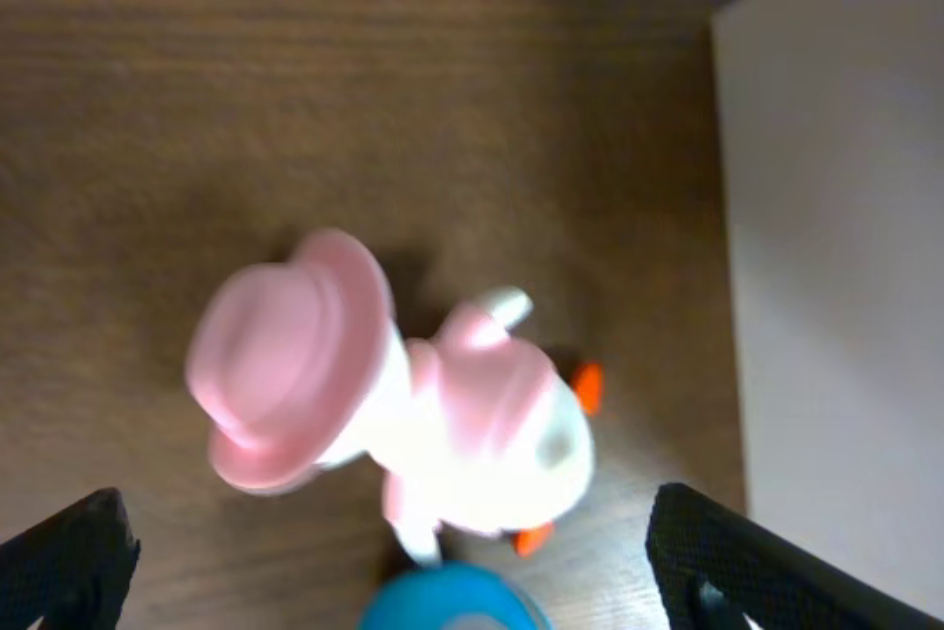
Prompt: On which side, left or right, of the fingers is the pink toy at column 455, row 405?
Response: Right.

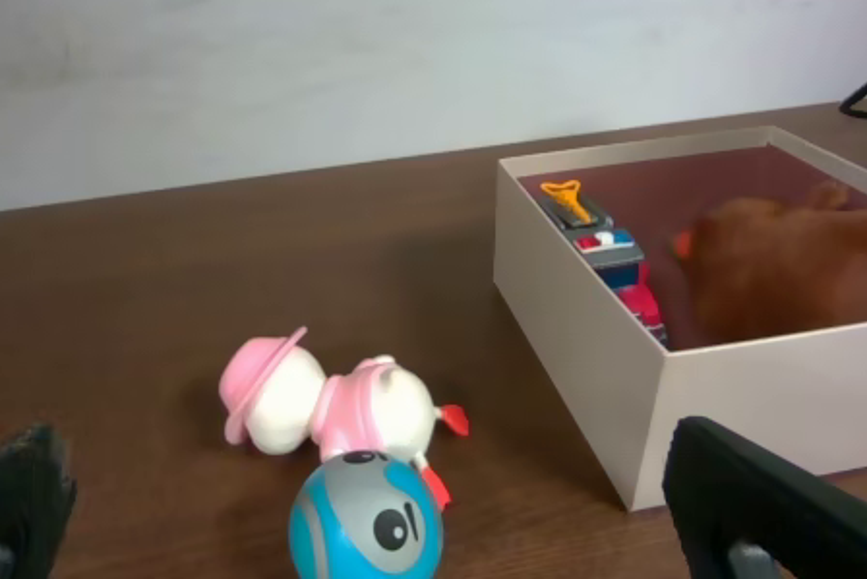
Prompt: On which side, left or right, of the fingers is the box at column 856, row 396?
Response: Right.

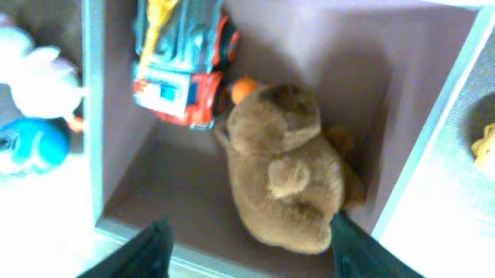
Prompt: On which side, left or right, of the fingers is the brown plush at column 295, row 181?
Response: Right.

